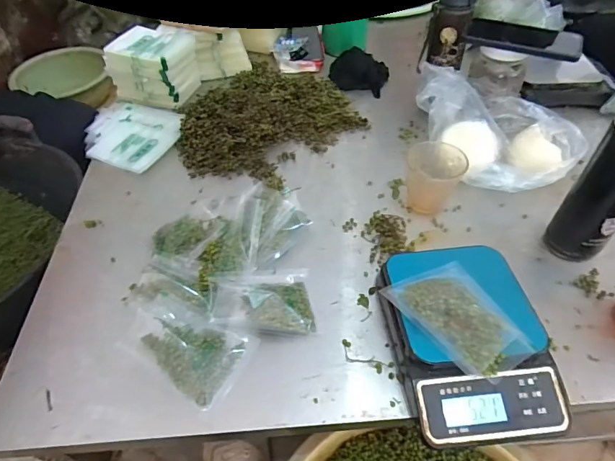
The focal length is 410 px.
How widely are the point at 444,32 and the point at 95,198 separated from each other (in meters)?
0.649

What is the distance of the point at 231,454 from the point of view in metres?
0.553

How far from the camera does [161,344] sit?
46.7cm

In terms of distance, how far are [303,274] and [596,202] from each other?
366 mm

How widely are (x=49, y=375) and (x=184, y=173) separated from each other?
0.368 metres

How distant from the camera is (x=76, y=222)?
62.1 centimetres

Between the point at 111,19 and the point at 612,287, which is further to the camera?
the point at 111,19

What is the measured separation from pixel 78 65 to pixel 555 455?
1910 millimetres

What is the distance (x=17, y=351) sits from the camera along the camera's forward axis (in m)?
0.486

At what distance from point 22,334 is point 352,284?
1.374ft

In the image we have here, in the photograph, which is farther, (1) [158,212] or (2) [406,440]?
(1) [158,212]

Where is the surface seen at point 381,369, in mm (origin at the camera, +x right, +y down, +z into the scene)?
(82, 158, 471)

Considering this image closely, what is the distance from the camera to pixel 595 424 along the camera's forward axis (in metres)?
0.643

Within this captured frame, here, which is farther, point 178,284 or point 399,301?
point 178,284

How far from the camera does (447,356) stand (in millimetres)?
409

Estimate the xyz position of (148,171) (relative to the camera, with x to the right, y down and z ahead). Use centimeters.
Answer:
(-27.3, -10.2, 70.1)

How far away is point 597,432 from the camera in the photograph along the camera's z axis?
0.644 metres

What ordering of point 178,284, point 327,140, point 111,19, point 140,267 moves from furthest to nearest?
point 111,19, point 327,140, point 140,267, point 178,284

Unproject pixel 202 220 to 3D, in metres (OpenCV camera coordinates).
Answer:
(-0.147, -0.014, 0.570)

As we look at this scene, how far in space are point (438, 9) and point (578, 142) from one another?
12.28 inches

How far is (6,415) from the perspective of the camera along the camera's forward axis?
439 millimetres

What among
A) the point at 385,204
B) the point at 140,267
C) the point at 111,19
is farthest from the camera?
the point at 111,19

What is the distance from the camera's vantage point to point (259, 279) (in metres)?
0.553
